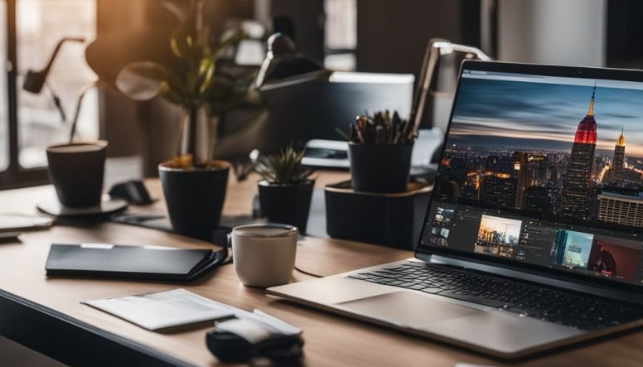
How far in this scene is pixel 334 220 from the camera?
1.66 metres

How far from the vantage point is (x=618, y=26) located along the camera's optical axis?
3992mm

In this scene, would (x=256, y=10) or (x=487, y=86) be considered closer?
(x=487, y=86)

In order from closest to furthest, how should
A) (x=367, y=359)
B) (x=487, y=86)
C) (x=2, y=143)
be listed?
1. (x=367, y=359)
2. (x=487, y=86)
3. (x=2, y=143)

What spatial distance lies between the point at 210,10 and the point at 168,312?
2.82m

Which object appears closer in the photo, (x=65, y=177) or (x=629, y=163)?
(x=629, y=163)

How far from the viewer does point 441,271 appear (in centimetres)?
136

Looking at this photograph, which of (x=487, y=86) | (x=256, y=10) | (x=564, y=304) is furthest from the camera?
(x=256, y=10)

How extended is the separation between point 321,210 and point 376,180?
1.11 ft

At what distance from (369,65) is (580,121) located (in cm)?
315

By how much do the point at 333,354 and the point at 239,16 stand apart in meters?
3.45

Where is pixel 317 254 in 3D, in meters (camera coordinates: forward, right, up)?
(1.52, -0.01, -0.11)

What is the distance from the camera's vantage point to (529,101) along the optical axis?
1346 millimetres

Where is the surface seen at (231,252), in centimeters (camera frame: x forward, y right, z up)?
(155, -14, -11)

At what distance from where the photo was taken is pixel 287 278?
133cm

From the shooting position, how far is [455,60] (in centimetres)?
194

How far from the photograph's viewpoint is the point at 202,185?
1687mm

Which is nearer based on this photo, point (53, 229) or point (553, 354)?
point (553, 354)

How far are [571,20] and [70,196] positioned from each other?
291 centimetres

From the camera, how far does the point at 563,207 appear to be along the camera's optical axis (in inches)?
50.5

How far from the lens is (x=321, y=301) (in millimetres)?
1191

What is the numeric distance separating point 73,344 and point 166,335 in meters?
0.13

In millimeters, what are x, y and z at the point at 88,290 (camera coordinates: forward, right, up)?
(1296, -310, -142)
